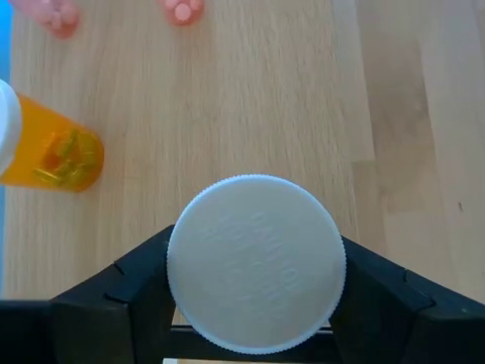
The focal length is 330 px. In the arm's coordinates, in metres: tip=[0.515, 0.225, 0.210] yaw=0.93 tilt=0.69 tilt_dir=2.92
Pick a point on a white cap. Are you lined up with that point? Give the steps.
White cap: at (256, 265)
Going straight down, the gripper lands at: (251, 242)
Error right in the picture ~ 0.007 m
Error up in the picture ~ -0.008 m
Picture right, in the arm's axes = (cos(yaw), sin(yaw)) = (cos(0.93), sin(0.93)) = (0.598, 0.802)
Picture up, in the arm's axes = (-sin(yaw), cos(yaw)) = (-0.802, 0.598)
Move = error right * picture right + error up * picture up = 0.007 * (0.598, 0.802) + (-0.008) * (-0.802, 0.598) = (0.011, 0.001) m
Target = tip + move = (0.515, 0.225) + (0.011, 0.001) = (0.526, 0.226) m
Length of the move = sqrt(0.011**2 + 0.001**2) = 0.011 m
Lined up (within 0.02 m)? 0.011 < 0.02, so yes
